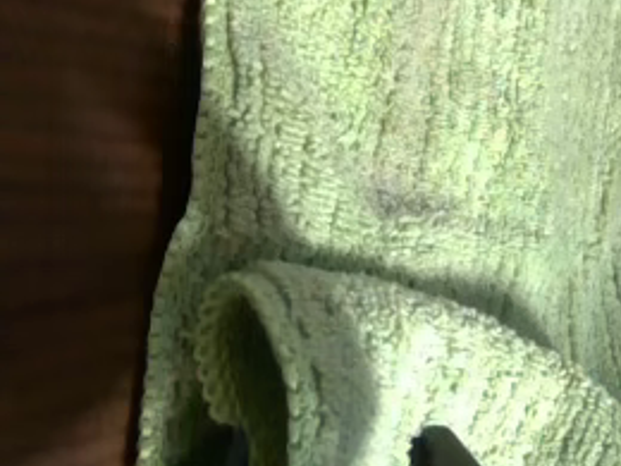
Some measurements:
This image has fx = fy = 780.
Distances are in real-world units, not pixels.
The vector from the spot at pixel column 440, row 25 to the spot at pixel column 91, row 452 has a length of 10.2 cm.
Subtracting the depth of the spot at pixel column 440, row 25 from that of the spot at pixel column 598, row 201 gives 7.1 cm.
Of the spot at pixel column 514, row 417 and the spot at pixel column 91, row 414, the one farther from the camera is the spot at pixel column 514, row 417.
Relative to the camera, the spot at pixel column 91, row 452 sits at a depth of 11.0 cm.
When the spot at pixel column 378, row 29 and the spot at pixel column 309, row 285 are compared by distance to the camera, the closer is the spot at pixel column 309, row 285.
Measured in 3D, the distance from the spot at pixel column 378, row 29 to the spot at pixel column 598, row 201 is 11.6 cm.
